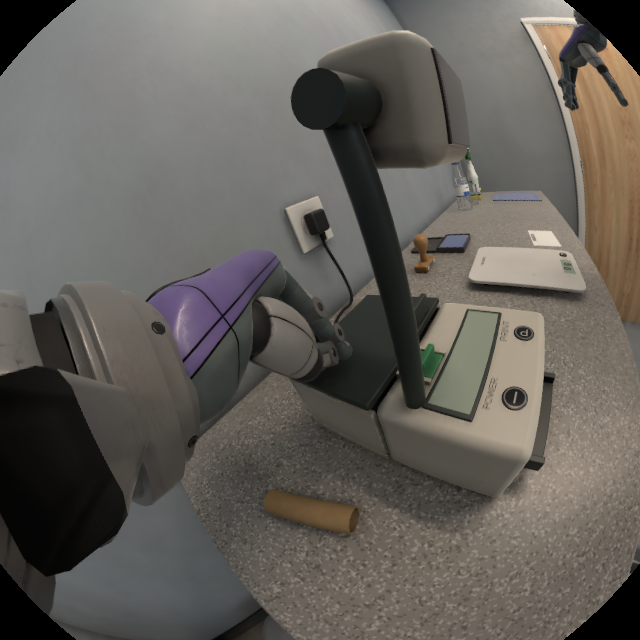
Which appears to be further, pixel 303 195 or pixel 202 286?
pixel 303 195

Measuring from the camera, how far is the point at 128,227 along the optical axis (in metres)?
0.211

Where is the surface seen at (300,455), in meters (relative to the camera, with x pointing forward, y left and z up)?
(0.226, 0.020, -0.142)

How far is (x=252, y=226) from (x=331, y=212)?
177 millimetres

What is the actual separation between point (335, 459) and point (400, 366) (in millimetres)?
145

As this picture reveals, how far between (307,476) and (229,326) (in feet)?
0.657

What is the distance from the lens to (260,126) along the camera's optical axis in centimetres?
30.4

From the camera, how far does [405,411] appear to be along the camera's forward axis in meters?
0.137

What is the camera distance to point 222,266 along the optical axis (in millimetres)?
96

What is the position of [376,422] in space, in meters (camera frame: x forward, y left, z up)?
(0.157, -0.040, -0.072)

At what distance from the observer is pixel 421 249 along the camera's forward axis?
1.493 feet

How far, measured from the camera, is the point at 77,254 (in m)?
0.170

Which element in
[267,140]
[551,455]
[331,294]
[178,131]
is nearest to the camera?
[551,455]

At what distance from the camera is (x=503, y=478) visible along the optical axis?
3.68 inches

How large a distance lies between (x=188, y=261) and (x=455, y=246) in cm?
54.6

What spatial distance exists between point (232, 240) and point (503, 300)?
1.362 ft

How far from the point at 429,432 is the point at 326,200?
427 mm

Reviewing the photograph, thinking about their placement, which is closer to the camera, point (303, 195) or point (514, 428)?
point (514, 428)

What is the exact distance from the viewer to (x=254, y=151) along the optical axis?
30.9 centimetres

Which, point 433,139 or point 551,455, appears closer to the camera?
point 433,139

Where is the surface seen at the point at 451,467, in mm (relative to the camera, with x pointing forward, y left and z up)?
(124, -88, -99)

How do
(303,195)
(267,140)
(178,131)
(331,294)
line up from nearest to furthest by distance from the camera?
1. (178,131)
2. (267,140)
3. (303,195)
4. (331,294)

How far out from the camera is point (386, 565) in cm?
10.7
